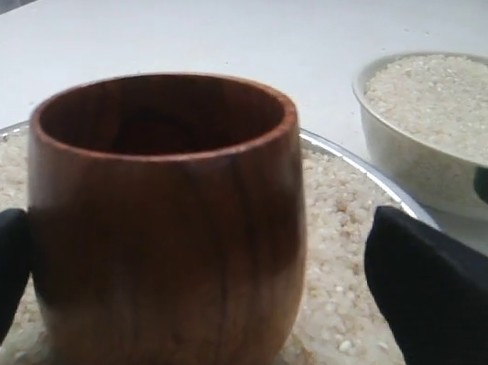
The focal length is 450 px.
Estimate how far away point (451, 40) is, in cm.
44.3
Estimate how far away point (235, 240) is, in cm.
9.5
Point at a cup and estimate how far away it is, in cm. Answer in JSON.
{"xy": [167, 220], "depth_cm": 9.0}
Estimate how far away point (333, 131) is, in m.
0.306
